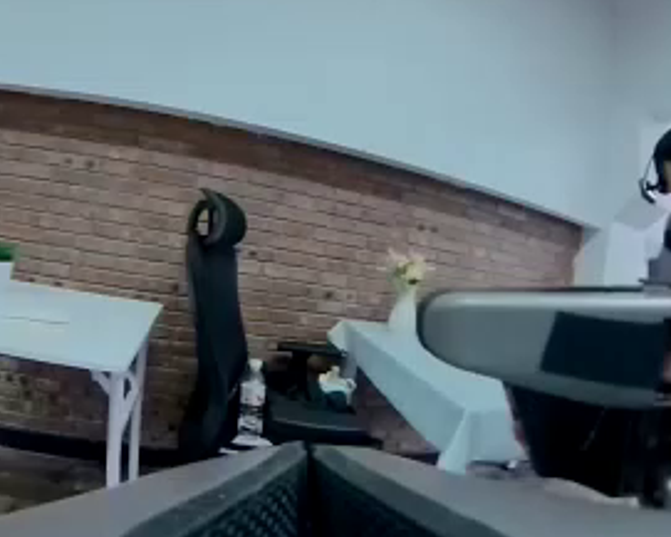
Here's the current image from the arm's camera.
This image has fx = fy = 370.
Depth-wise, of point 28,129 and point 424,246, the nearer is point 28,129.
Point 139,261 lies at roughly 131.1 cm from the camera.
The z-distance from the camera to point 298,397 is 119.9 cm.
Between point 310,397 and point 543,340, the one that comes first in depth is point 543,340.
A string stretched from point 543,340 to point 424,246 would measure 166.0 cm.
